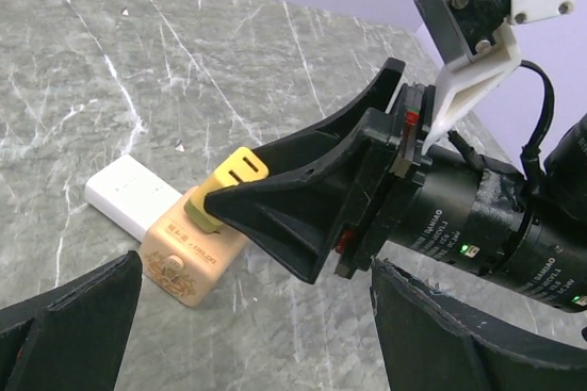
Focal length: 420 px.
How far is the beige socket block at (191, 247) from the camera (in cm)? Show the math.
Real size ≈ 5.5 cm
Edges: (157, 220), (223, 272)
Size in pixels = √((223 - 157)² + (272 - 220)²) = 84 px
Distance from the camera = focal length × real size / size in pixels = 420 × 5.5 / 84 = 27.5 cm
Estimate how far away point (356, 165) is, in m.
0.183
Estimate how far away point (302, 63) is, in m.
0.579
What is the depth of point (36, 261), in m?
0.281
